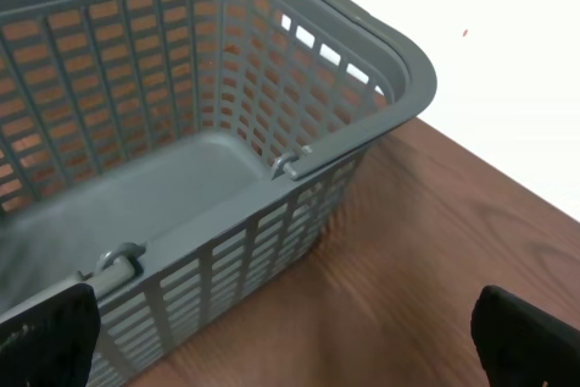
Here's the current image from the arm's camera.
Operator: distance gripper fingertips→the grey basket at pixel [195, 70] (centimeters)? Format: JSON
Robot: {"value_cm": 43.7}
